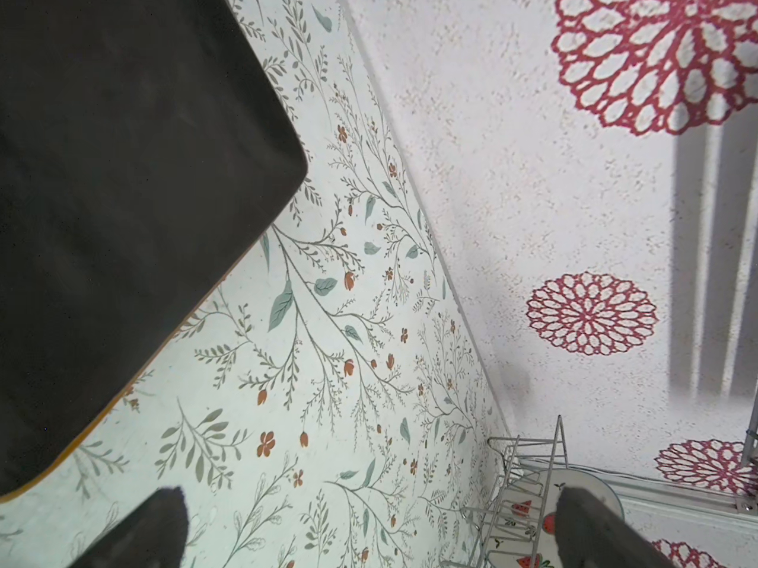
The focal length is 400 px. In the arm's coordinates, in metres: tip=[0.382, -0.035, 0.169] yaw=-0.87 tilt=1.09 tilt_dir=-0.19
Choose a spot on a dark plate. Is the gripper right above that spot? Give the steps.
Dark plate: at (51, 175)
Spot straight below the gripper: (67, 427)
Offset right in the picture ≈ -0.031 m
Offset up in the picture ≈ 0.093 m
Picture right, in the arm's axes = (cos(yaw), sin(yaw)) = (cos(-0.87), sin(-0.87)) = (0.645, -0.764)
Picture up, in the arm's axes = (-sin(yaw), cos(yaw)) = (0.764, 0.645)
Move = offset right · picture right + offset up · picture up = -0.031 · (0.645, -0.764) + 0.093 · (0.764, 0.645) = (0.051, 0.084) m
Goal = tip + move = (0.382, -0.035) + (0.051, 0.084) = (0.433, 0.049) m
Distance to move = √(0.051² + 0.084²) = 0.098 m
Lined up (within 0.02 m)? 0.098 ≥ 0.02, so no
